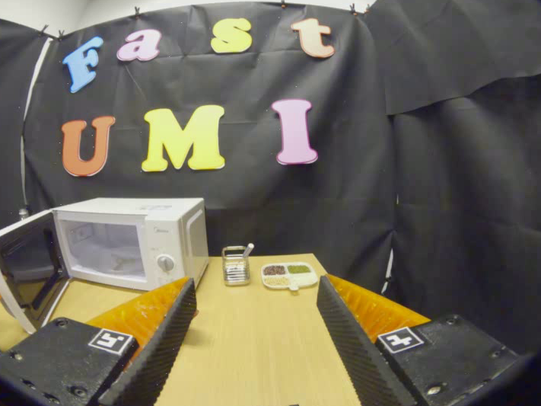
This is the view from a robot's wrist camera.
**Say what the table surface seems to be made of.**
Light-coloured wood

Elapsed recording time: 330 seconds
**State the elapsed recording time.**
330 seconds

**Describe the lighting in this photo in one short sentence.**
The scene is brightly and fairly evenly lit.

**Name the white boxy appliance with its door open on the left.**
A microwave oven

**I'm checking: the divided dish at (288,275) further than 1 meter from the camera?**
No.

